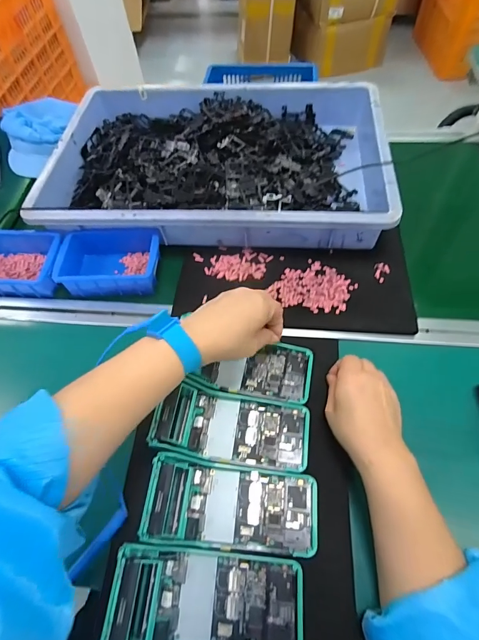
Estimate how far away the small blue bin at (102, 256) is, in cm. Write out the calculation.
Edges: (54, 263), (158, 263)
Actual size ≈ 16.2 cm
Apparent size = 158 - 54 = 104 px
Focal length ≈ 350 px
Distance = focal length * actual size / apparent size = 350 * 16.2 / 104 = 54.5 cm
